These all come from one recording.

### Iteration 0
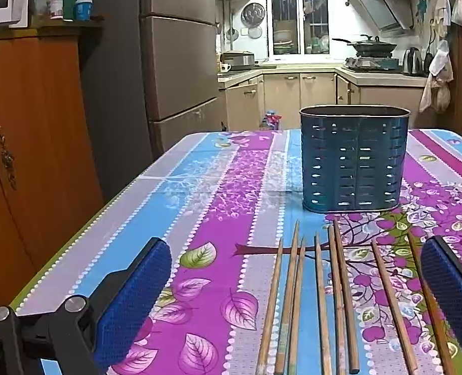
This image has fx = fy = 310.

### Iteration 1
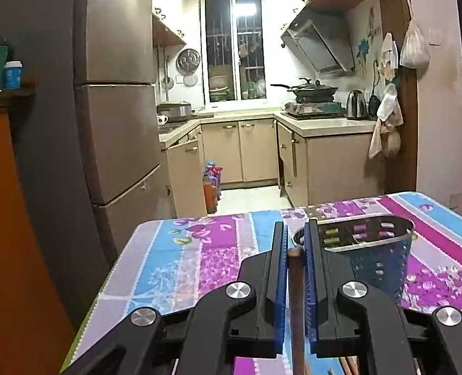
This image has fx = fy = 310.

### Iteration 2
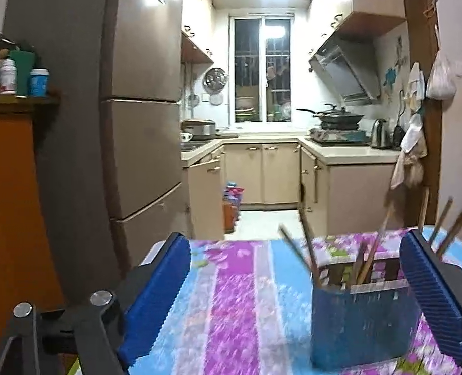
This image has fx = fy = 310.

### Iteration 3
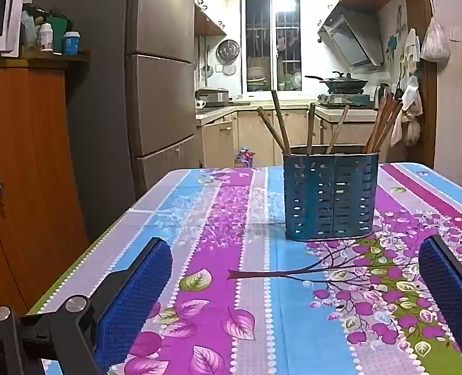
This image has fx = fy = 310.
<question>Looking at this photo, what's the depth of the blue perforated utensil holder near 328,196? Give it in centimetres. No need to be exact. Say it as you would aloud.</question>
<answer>Forty-five centimetres</answer>
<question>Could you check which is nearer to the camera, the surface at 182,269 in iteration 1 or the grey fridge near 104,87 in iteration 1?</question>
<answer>The surface at 182,269 in iteration 1</answer>
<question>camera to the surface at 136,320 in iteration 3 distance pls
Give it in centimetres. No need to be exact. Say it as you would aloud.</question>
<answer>Nine centimetres</answer>
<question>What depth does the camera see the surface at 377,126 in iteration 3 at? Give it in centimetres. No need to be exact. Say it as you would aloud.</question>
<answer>Forty-four centimetres</answer>
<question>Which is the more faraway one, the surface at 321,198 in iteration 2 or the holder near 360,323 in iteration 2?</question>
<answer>The surface at 321,198 in iteration 2</answer>
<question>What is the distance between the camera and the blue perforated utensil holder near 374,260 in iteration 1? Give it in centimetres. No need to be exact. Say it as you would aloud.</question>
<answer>Thirty-two centimetres</answer>
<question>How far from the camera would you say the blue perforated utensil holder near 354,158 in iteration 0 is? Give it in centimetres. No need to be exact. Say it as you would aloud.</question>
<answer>Thirty-eight centimetres</answer>
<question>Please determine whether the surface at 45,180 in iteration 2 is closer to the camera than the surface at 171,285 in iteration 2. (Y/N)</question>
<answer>N</answer>
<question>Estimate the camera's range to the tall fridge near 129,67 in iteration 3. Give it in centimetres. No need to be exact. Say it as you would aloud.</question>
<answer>Ninety-five centimetres</answer>
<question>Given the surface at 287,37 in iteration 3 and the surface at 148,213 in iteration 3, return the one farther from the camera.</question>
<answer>The surface at 287,37 in iteration 3</answer>
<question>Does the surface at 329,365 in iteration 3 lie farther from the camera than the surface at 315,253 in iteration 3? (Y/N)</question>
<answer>N</answer>
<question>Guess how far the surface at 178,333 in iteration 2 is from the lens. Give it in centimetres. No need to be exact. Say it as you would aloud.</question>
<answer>Forty-five centimetres</answer>
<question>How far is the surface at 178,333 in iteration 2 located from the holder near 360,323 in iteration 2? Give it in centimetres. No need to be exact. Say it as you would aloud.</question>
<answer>Twenty-eight centimetres</answer>
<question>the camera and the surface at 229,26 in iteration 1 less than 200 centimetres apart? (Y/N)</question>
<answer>N</answer>
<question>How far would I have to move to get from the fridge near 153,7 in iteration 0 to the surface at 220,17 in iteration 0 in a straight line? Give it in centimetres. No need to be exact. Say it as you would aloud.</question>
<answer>Two hundred sixty-nine centimetres</answer>
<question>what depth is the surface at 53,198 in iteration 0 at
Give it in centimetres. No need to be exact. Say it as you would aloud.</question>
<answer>Eighty-five centimetres</answer>
